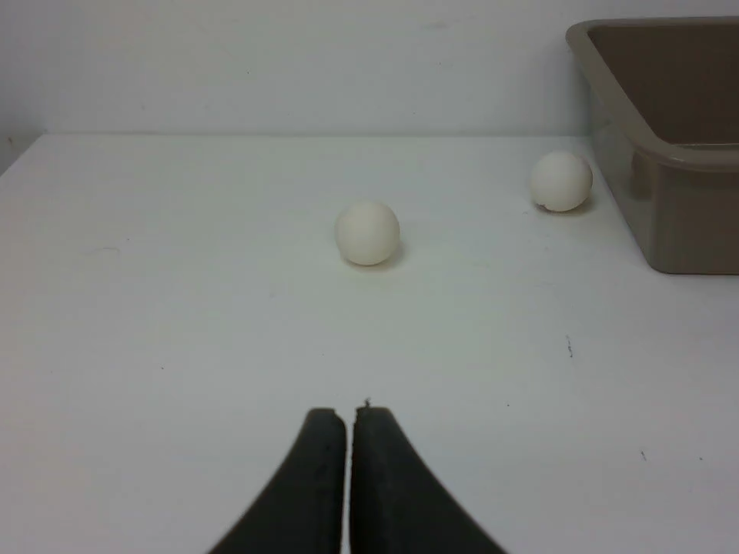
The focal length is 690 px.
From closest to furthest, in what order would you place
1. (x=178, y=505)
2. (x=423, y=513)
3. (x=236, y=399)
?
(x=423, y=513) → (x=178, y=505) → (x=236, y=399)

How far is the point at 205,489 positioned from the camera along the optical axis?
0.295m

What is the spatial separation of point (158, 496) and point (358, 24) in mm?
384

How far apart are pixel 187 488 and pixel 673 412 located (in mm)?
226

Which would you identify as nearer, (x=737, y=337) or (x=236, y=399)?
(x=236, y=399)

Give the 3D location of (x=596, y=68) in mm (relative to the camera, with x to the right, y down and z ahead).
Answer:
(142, -131, 447)

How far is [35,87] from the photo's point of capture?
1.879 feet

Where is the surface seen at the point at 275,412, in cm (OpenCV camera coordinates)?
(-4.5, 6.5, 33.1)

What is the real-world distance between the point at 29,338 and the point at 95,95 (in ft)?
0.915

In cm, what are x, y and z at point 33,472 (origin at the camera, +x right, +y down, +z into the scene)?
(-14.8, 8.6, 30.0)

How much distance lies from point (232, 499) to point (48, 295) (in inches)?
7.66

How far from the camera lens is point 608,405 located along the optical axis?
0.339 meters

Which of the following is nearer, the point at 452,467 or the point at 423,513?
the point at 423,513

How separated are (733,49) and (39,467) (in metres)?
0.510

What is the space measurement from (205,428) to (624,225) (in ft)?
1.003

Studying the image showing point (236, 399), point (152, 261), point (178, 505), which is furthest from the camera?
point (152, 261)

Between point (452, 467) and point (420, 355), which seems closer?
point (452, 467)

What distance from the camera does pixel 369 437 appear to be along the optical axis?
10.2cm

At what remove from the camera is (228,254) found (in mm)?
442

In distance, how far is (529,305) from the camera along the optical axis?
1.318 ft

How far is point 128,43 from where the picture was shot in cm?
54.9

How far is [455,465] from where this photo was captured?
0.307 metres

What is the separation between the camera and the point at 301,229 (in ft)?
1.531
